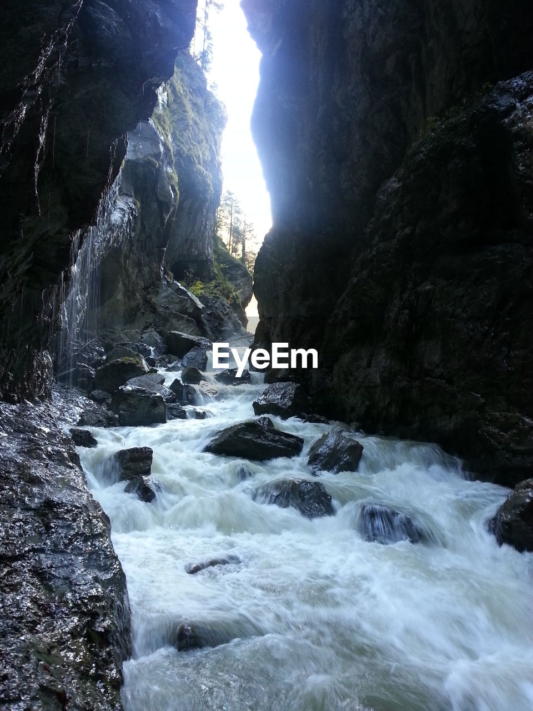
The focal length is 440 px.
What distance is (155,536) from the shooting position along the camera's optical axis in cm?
623

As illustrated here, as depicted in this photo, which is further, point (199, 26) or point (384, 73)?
point (199, 26)

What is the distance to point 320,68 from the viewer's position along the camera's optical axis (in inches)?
614

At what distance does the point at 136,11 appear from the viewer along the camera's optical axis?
647 centimetres

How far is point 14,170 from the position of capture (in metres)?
5.28

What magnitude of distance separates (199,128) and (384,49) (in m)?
27.5

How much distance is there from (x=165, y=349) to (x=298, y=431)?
13.9 meters

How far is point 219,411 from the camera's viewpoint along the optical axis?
14.1m

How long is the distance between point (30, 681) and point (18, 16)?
6.14 metres

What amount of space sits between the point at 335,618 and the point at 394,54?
45.3 feet

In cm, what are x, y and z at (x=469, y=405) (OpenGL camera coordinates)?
(410, -102, -887)

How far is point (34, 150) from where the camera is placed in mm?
5512

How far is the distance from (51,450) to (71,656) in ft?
10.3

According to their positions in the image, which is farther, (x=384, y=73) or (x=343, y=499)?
(x=384, y=73)

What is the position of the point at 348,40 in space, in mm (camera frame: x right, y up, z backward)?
(2582, 9915, -13828)

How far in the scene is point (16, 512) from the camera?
4008mm

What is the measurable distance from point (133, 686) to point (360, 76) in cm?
1548

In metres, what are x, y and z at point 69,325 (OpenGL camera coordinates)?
(-7.15, 1.08, -15.95)

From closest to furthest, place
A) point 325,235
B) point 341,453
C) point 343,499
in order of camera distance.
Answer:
point 343,499 < point 341,453 < point 325,235

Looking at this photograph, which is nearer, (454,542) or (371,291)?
(454,542)

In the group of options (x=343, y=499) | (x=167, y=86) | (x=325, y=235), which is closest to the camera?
(x=343, y=499)

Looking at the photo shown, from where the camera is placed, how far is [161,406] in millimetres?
12070

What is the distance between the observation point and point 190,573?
5.16 m
